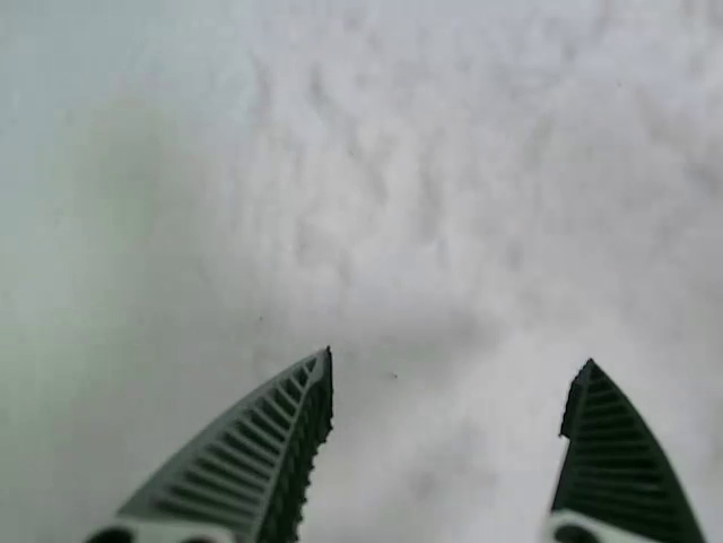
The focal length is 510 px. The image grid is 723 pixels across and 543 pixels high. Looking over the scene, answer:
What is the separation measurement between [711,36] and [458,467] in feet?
0.44

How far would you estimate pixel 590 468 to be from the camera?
0.295 feet

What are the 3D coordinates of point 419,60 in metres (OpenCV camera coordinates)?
(0.020, -0.060, 0.151)

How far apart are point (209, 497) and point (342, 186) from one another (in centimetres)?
9.6

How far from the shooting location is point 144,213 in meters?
0.16

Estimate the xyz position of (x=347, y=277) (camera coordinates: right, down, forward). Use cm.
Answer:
(-0.1, 0.3, 15.0)

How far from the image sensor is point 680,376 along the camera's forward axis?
0.13 meters

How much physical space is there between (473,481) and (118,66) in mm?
168

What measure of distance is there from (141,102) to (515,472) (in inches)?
6.21

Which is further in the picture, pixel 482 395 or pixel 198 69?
pixel 198 69

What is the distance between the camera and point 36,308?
0.17 metres

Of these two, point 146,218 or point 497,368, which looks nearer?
point 497,368

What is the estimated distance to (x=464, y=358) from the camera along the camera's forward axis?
5.61 inches

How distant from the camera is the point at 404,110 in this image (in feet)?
0.49

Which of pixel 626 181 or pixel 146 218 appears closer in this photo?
pixel 626 181

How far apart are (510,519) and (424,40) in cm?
13.6

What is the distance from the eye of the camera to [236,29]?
16.3 centimetres

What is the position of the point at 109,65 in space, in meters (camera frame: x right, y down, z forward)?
(-0.080, -0.066, 0.170)

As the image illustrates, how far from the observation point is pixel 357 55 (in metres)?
0.15

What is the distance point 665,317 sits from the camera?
0.13 m

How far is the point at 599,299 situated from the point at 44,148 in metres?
0.18
